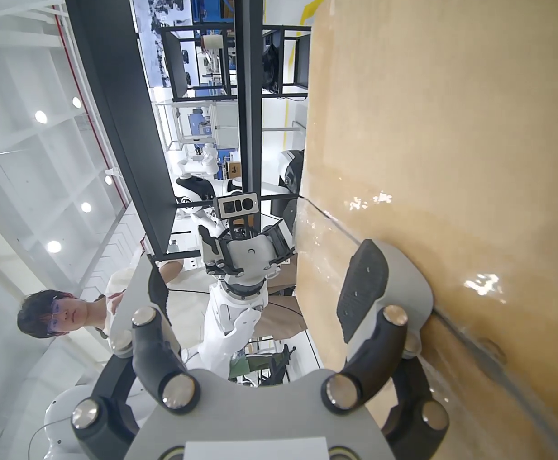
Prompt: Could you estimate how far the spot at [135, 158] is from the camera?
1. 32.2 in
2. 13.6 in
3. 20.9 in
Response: 3

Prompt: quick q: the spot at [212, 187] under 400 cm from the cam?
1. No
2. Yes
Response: 2

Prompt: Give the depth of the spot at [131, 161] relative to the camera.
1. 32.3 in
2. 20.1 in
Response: 2

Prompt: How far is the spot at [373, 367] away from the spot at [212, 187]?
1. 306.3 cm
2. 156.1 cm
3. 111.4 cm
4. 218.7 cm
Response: 2

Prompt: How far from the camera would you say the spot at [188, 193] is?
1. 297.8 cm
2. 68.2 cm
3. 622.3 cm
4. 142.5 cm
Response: 4

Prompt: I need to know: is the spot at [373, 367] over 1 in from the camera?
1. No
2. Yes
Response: 2

